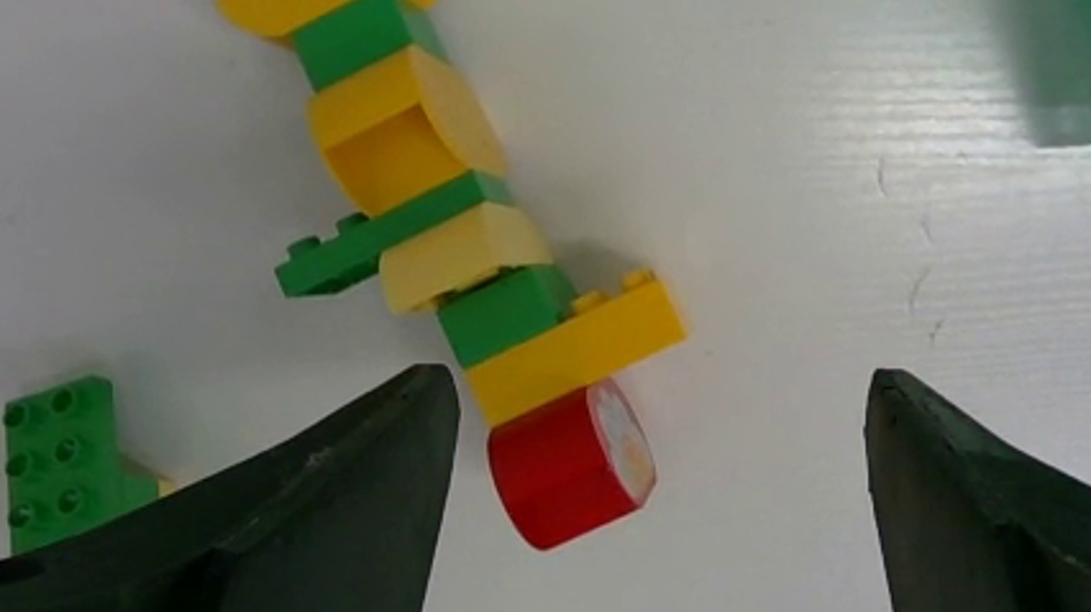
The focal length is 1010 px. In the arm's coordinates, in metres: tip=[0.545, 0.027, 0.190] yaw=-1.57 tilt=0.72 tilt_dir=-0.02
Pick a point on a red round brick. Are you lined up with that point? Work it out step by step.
Red round brick: pixel (572, 464)
Going straight down, the gripper lands at: (668, 232)
Error right in the image ≈ -0.026 m
Error up in the image ≈ -0.055 m
Image right, in the arm's axes = (cos(yaw), sin(yaw)) = (cos(-1.57), sin(-1.57)) = (0.001, -1.000)
Image up, in the arm's axes = (-sin(yaw), cos(yaw)) = (1.000, 0.001)
Move = error right * image right + error up * image up = -0.026 * (0.001, -1.000) + (-0.055) * (1.000, 0.001) = (-0.055, 0.026) m
New position = tip + move = (0.545, 0.027) + (-0.055, 0.026) = (0.490, 0.053) m
Length of the move = sqrt((-0.055)^2 + 0.026^2) = 0.061 m
Lined up (within 0.02 m)? 0.061 >= 0.02, so no
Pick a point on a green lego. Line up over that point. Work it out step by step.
Green lego: pixel (377, 24)
Going straight down, the gripper lands at: (668, 232)
Error right in the image ≈ -0.078 m
Error up in the image ≈ 0.063 m
Image right, in the arm's axes = (cos(yaw), sin(yaw)) = (cos(-1.57), sin(-1.57)) = (0.001, -1.000)
Image up, in the arm's axes = (-sin(yaw), cos(yaw)) = (1.000, 0.001)
Move = error right * image right + error up * image up = -0.078 * (0.001, -1.000) + 0.063 * (1.000, 0.001) = (0.063, 0.078) m
New position = tip + move = (0.545, 0.027) + (0.063, 0.078) = (0.608, 0.105) m
Length of the move = sqrt(0.063^2 + 0.078^2) = 0.100 m
Lined up already (within 0.02 m)? 0.100 >= 0.02, so no
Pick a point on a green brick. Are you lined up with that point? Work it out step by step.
Green brick: pixel (321, 267)
Going straight down, the gripper lands at: (668, 232)
Error right in the image ≈ -0.095 m
Error up in the image ≈ -0.003 m
Image right, in the arm's axes = (cos(yaw), sin(yaw)) = (cos(-1.57), sin(-1.57)) = (0.001, -1.000)
Image up, in the arm's axes = (-sin(yaw), cos(yaw)) = (1.000, 0.001)
Move = error right * image right + error up * image up = -0.095 * (0.001, -1.000) + (-0.003) * (1.000, 0.001) = (-0.003, 0.095) m
New position = tip + move = (0.545, 0.027) + (-0.003, 0.095) = (0.542, 0.122) m
Length of the move = sqrt((-0.003)^2 + 0.095^2) = 0.095 m
Lined up (within 0.02 m)? 0.095 >= 0.02, so no
